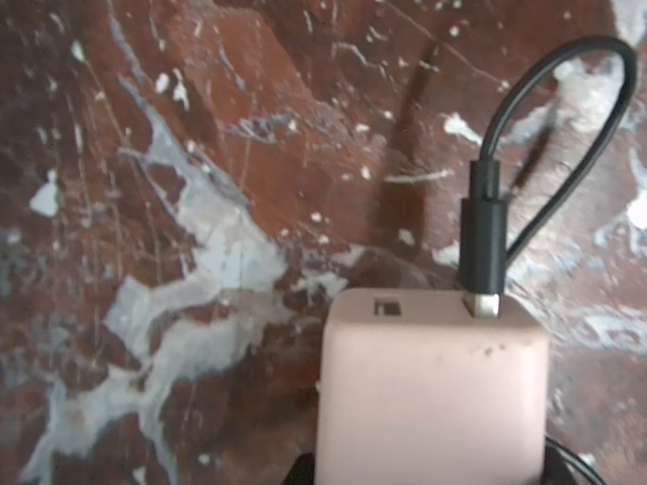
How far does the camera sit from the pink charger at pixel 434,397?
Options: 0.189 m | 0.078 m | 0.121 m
0.078 m
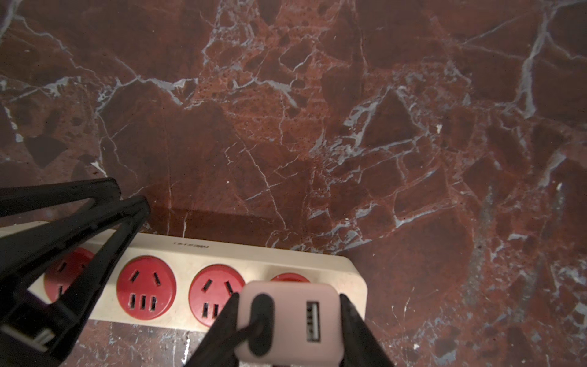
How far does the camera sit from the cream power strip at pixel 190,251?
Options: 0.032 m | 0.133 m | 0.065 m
0.133 m
